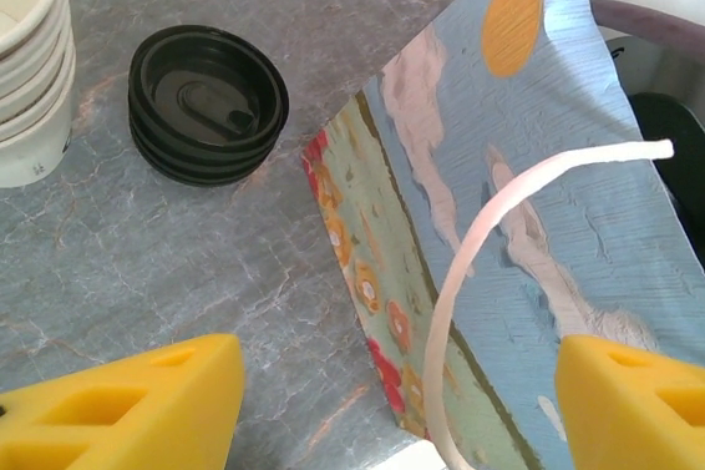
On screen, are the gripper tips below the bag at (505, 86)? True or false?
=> True.
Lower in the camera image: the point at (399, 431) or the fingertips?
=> In the camera image, the point at (399, 431) appears lower than the fingertips.
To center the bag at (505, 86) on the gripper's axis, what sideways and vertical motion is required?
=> Go 3.3cm right and 2.9cm up.
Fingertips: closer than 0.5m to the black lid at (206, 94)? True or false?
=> true
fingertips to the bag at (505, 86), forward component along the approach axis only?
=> Looks like 8.5cm.
